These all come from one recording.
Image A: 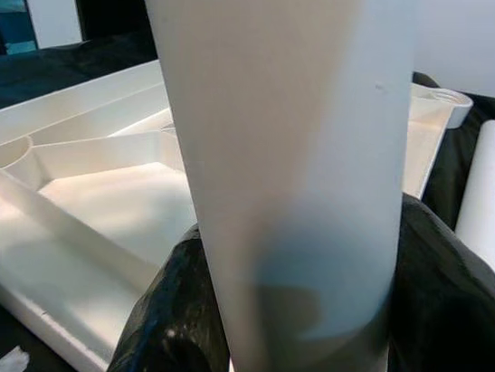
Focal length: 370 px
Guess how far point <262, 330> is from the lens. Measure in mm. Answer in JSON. {"estimate_mm": 64}
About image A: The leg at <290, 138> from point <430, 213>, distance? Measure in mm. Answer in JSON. {"estimate_mm": 36}
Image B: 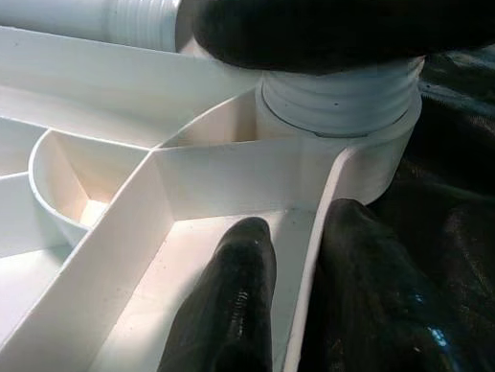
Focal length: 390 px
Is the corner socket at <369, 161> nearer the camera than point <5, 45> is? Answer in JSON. {"estimate": true}
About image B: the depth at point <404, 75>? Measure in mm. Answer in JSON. {"estimate_mm": 95}
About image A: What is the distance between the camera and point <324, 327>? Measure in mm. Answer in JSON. {"estimate_mm": 61}
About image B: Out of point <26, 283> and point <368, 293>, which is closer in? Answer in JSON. {"estimate": "point <368, 293>"}
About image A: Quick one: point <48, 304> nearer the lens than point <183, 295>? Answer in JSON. {"estimate": false}
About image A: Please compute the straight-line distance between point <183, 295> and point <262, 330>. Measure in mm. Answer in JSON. {"estimate_mm": 15}
